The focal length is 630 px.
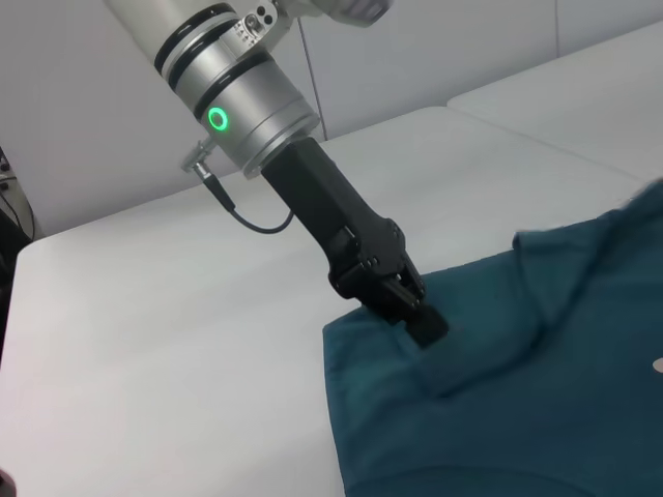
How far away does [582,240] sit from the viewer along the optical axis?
1.653ft

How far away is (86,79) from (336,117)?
32.8cm

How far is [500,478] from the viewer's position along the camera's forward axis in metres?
0.338

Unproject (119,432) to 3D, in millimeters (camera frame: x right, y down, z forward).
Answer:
(-153, 128, 444)

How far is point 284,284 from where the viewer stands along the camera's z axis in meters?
0.567

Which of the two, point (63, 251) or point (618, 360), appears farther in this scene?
point (63, 251)

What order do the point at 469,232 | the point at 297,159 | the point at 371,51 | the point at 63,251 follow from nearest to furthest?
the point at 297,159 → the point at 469,232 → the point at 63,251 → the point at 371,51

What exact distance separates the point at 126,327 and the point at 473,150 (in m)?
0.426

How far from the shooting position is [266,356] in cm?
48.1

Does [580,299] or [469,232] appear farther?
[469,232]

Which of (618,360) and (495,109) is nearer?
(618,360)

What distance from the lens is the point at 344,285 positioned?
38.5cm

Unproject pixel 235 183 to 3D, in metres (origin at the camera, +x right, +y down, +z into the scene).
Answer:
(-0.133, -0.086, 0.816)

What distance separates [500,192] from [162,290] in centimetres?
34.6

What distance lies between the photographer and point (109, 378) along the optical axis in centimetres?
50.2

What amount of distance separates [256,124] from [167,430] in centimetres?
22.0

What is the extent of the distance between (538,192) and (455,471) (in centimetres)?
34.0

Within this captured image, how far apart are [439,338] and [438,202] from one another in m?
0.251

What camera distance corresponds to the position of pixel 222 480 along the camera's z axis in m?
0.384

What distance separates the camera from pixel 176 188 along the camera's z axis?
843 millimetres

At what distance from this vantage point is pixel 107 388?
49.2 cm

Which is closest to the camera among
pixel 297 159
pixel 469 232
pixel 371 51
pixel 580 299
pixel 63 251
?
pixel 297 159

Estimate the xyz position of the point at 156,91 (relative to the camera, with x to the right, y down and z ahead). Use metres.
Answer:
(-0.224, -0.196, 0.782)
